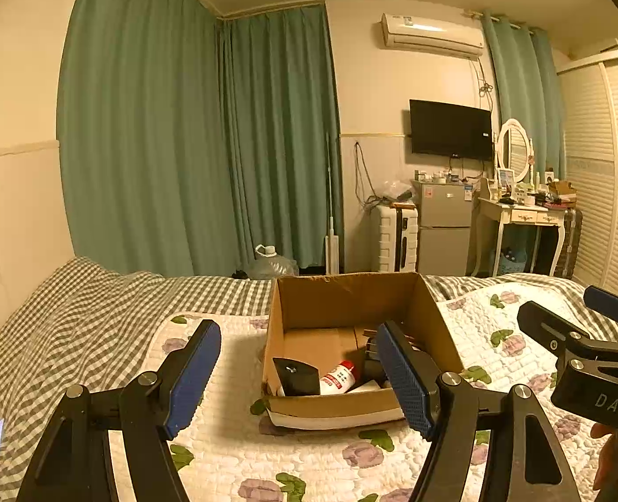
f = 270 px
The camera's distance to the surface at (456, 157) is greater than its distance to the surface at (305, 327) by 1.39 metres.
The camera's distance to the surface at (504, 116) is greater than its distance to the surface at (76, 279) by 1.03 metres.
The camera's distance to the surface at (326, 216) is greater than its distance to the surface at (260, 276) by 0.57 metres.
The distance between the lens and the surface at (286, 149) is 2.09 metres.
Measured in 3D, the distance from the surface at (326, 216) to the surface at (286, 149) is 0.65 metres.
